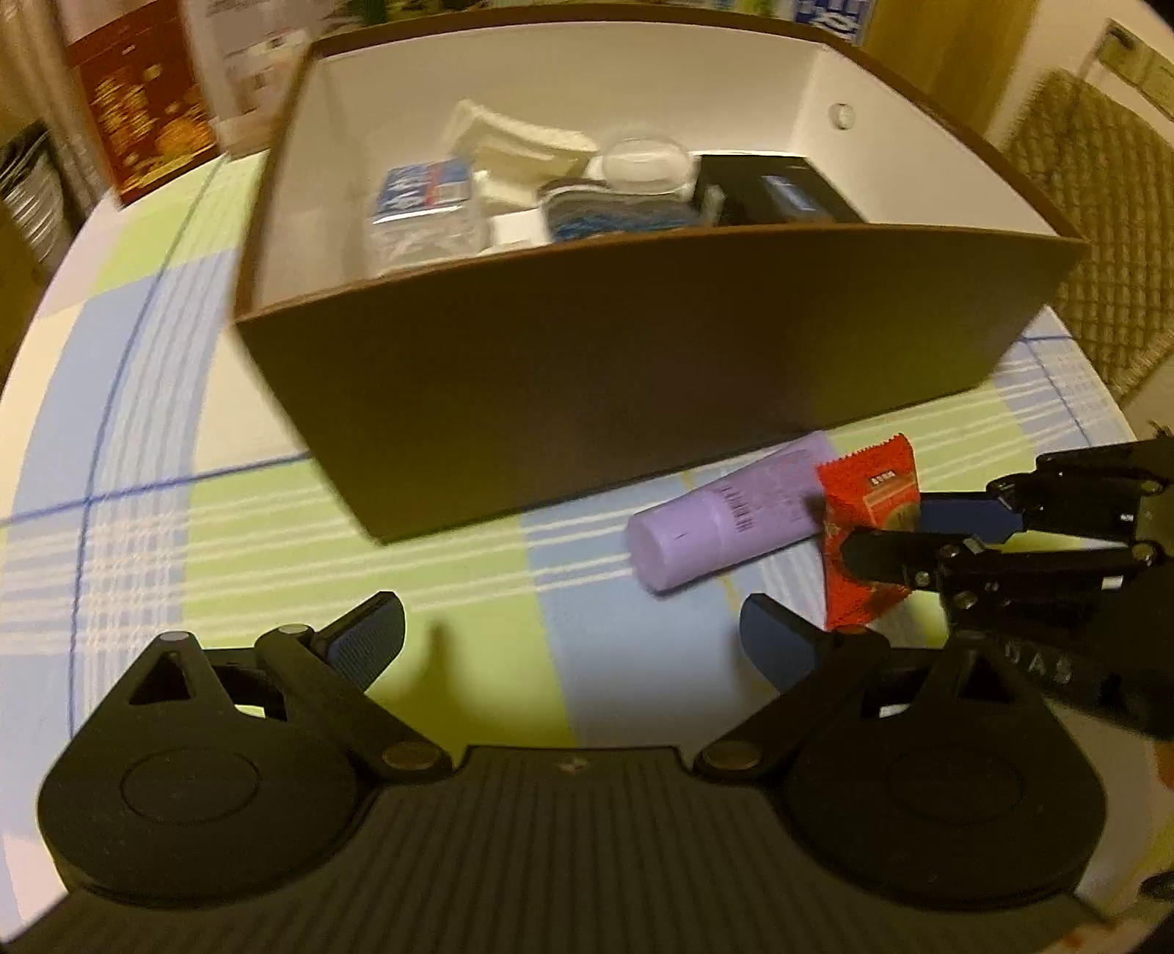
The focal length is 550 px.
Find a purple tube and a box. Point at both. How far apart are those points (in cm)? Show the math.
Purple tube: at (768, 505), depth ≈ 18.8 cm
Box: at (454, 392), depth ≈ 13.4 cm
Gap in the image plane ≈ 10.5 cm
Depth gap = 18.8 − 13.4 = 5.4 cm
Total distance = √(gap in the image plane² + depth gap²) = √(10.5² + 5.4²) = 11.8 cm
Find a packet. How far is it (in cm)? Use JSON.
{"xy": [870, 488], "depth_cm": 16.7}
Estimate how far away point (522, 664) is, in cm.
17.8
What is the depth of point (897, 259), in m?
0.135
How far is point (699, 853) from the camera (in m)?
0.044
